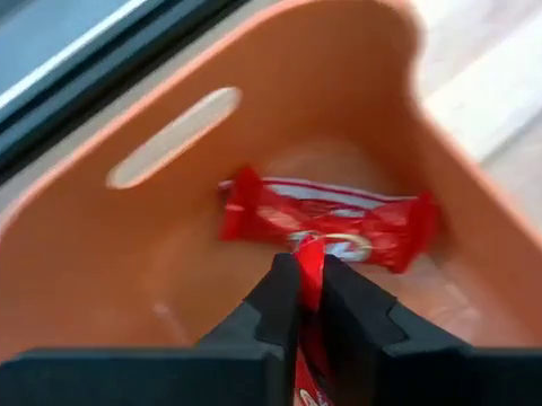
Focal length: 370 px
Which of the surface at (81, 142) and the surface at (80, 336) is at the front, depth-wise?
surface at (80, 336)
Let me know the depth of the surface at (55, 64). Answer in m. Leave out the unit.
0.175
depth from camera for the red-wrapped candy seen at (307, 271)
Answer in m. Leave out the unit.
0.096
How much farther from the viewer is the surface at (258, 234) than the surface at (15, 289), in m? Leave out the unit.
0.049
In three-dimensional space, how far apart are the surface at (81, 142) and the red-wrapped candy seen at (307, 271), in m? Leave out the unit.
0.140
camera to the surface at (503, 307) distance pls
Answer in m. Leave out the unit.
0.141
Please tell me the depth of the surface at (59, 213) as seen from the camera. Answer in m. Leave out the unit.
0.102
